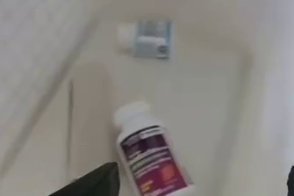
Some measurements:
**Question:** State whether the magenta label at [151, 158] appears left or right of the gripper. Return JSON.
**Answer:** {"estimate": "left"}

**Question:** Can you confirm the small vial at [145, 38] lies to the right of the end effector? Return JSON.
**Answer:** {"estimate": false}

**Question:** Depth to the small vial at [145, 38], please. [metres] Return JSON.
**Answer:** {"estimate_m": 0.432}

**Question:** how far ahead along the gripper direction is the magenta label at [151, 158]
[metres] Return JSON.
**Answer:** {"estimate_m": 0.179}

